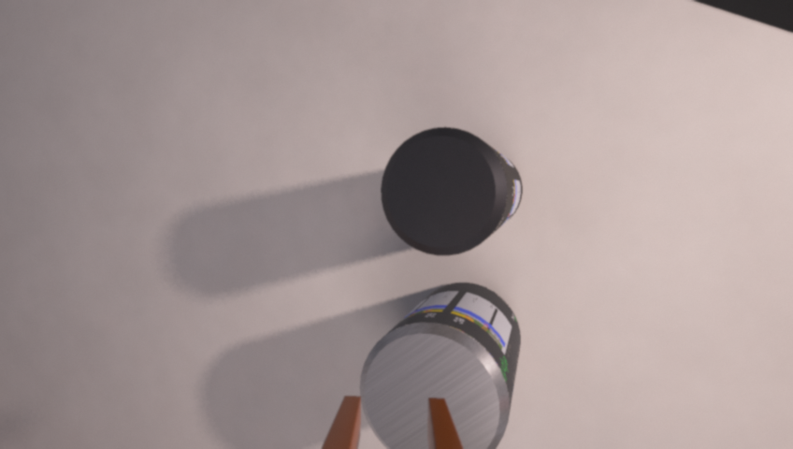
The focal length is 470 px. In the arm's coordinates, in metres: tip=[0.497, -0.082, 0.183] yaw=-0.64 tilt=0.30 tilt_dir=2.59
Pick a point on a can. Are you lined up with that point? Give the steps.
Can: pixel (446, 363)
Spot straight below the gripper: (486, 277)
Offset right in the image ≈ -0.005 m
Offset up in the image ≈ -0.021 m
Image right, in the arm's axes = (cos(yaw), sin(yaw)) = (cos(-0.64), sin(-0.64)) = (0.802, -0.597)
Image up, in the arm's axes = (-sin(yaw), cos(yaw)) = (0.597, 0.802)
Move = offset right · image right + offset up · image up = -0.005 · (0.802, -0.597) + (-0.021) · (0.597, 0.802) = (-0.017, -0.014) m
Target = tip + move = (0.497, -0.082) + (-0.017, -0.014) = (0.480, -0.096) m
Length of the move = √((-0.017)² + (-0.014)²) = 0.022 m
Lined up (within 0.02 m)? 0.022 ≥ 0.02, so no
